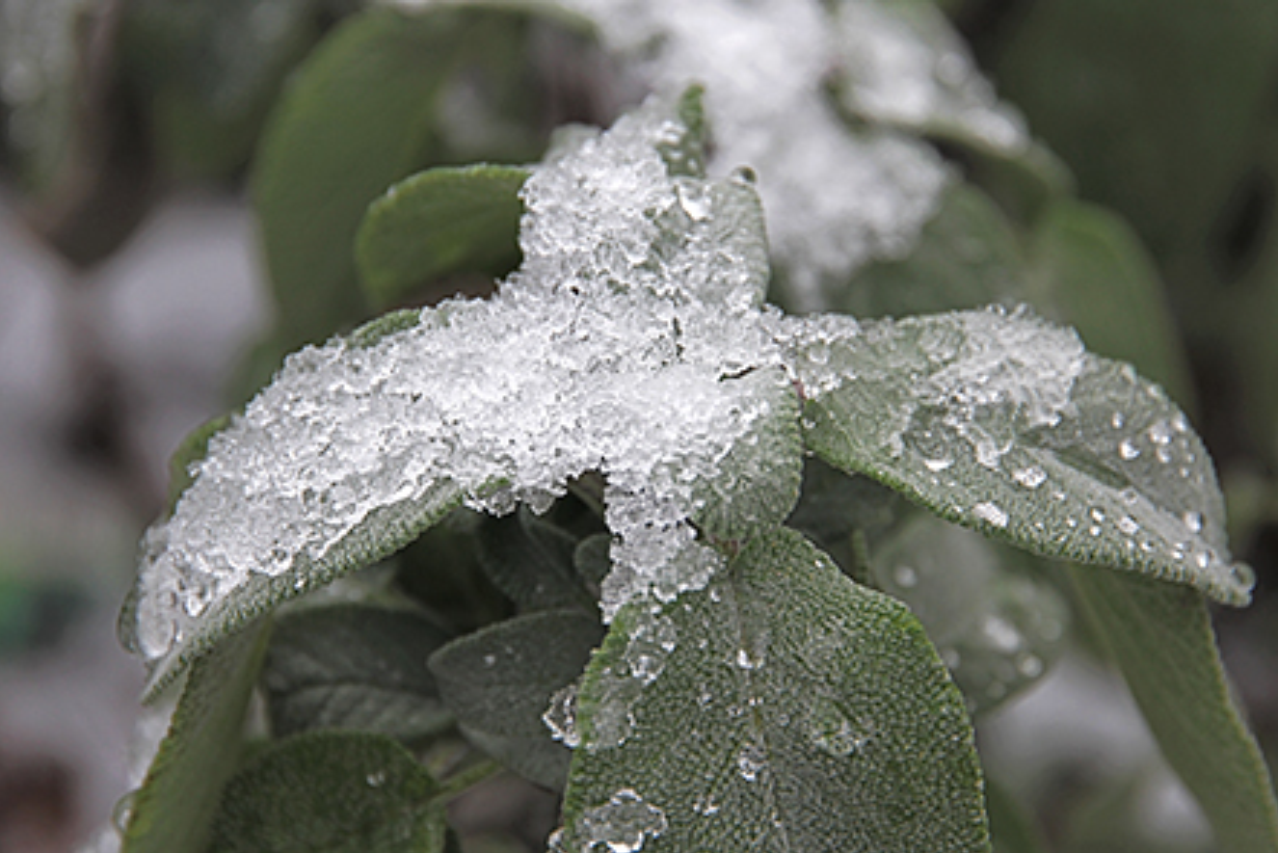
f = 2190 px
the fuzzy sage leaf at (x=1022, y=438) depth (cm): 18
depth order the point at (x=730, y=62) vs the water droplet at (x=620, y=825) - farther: point at (x=730, y=62)
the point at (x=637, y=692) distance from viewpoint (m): 0.16
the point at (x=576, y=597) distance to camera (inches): 7
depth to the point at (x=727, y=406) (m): 0.17
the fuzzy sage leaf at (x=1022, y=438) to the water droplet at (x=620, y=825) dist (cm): 5
